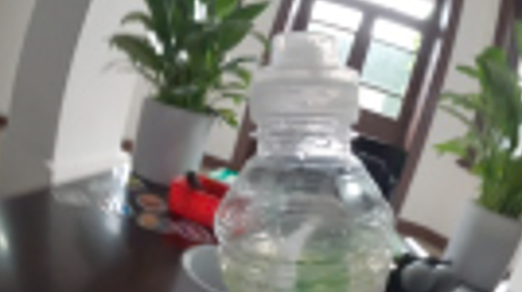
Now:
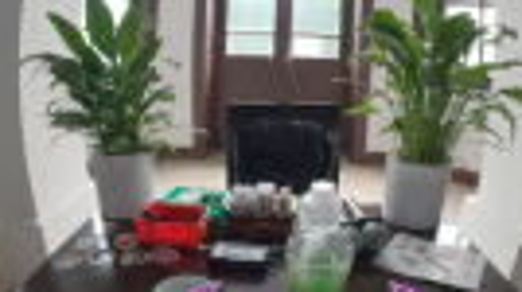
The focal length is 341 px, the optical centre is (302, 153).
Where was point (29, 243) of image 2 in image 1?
[34, 184]
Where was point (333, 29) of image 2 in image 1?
[399, 88]
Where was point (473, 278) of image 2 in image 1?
out of view
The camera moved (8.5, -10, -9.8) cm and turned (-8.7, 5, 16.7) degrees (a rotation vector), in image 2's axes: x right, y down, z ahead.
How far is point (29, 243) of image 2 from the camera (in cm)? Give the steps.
Same point in image 1: (34, 184)
Lens distortion: too large to triangulate
Depth by eye: about 107.7 cm
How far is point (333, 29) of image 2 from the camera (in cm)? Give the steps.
Same point in image 1: (399, 88)
Lens distortion: too large to triangulate
Depth by eye: about 354.4 cm
